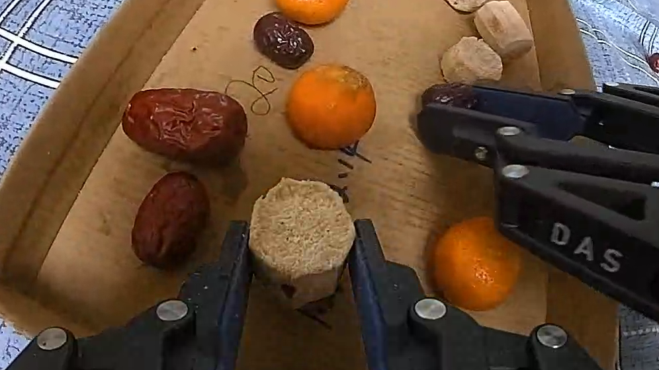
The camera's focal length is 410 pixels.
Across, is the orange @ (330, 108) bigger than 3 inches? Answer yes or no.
No.

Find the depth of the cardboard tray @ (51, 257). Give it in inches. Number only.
4.6

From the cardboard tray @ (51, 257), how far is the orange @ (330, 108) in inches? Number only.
4.4

